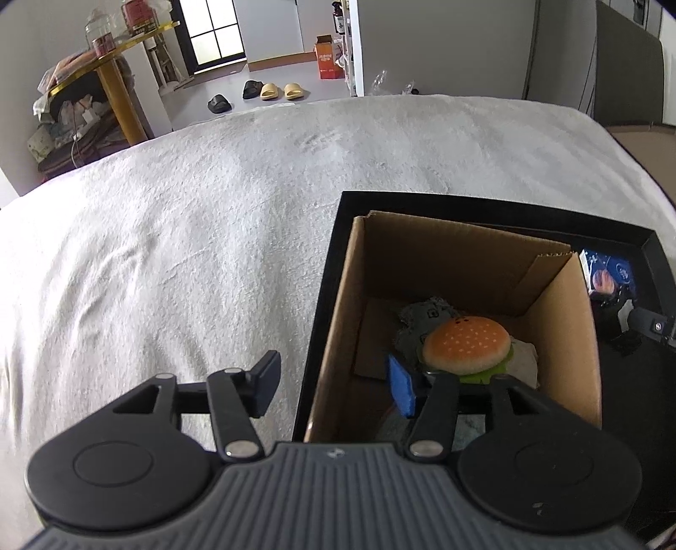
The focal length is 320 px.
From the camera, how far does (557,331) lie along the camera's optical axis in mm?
167

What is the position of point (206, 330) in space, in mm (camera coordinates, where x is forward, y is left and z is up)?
(268, 116, -45)

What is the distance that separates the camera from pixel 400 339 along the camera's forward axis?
215 mm

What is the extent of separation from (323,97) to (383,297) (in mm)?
1684

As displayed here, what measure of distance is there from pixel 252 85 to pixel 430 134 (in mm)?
1717

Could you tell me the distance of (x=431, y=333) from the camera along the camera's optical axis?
195mm

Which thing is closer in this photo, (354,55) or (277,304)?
(277,304)

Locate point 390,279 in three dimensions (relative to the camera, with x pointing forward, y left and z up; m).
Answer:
(0.229, -0.042, 0.002)

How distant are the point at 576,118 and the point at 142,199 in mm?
858

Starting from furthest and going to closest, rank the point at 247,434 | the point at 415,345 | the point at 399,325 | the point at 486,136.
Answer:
the point at 486,136 → the point at 399,325 → the point at 415,345 → the point at 247,434

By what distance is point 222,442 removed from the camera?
0.061 metres

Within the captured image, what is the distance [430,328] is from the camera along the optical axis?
216 mm

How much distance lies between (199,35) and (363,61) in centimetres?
209.8

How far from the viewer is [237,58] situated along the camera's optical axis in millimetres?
2313

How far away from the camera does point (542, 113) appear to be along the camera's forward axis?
0.466m

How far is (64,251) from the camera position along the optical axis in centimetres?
38.6

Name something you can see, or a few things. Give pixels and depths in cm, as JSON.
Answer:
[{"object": "black tray", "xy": [325, 279], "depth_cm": 25.1}, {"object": "cardboard box", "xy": [461, 296], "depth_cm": 22.7}, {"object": "plush burger", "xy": [467, 345], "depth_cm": 17.2}]

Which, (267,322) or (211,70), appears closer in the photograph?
(267,322)
